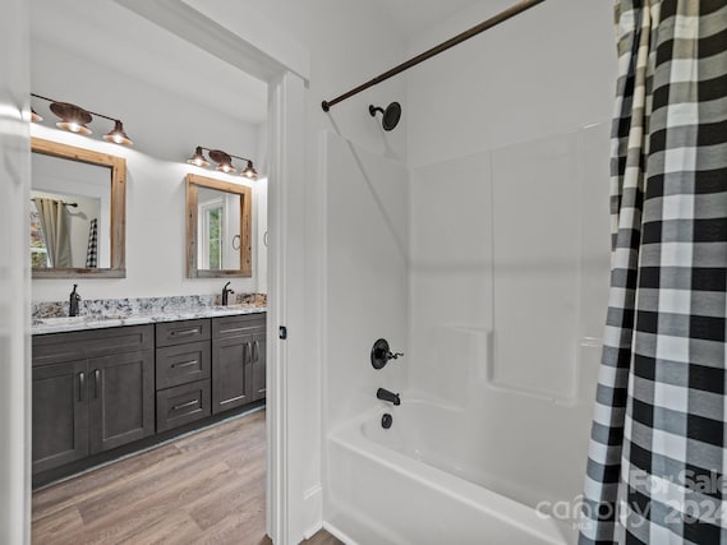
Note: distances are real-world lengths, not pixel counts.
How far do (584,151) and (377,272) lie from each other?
1.10 meters

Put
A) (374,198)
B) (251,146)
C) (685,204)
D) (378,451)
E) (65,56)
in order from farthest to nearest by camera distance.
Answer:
(251,146), (65,56), (374,198), (378,451), (685,204)

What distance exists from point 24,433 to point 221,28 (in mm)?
1289

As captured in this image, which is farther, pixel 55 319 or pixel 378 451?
pixel 55 319

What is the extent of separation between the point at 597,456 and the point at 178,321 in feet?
7.81

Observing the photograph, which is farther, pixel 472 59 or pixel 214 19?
pixel 472 59

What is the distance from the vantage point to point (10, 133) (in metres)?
0.39

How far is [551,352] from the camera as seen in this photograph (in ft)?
5.55

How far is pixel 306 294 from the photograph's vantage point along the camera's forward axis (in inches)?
59.8

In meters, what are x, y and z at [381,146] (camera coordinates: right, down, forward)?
(0.10, -0.72, 1.98)

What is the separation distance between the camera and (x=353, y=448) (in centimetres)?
144

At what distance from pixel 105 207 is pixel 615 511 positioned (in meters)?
3.14

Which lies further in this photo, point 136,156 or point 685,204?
point 136,156

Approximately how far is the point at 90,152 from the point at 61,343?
1372 mm

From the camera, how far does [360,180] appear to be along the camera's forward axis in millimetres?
1767

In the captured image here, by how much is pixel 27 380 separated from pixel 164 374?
75.5 inches

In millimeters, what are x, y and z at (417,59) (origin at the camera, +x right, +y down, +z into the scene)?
(207, -831, 1369)

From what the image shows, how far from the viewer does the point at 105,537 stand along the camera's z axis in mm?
1507

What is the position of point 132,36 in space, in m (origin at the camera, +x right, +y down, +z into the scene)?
(-1.45, -1.48, 2.14)

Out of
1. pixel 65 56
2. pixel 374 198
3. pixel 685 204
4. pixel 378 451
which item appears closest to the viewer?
pixel 685 204

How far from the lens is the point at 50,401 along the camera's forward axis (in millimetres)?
1829

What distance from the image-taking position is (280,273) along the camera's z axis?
1.44 meters

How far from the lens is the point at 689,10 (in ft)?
2.44
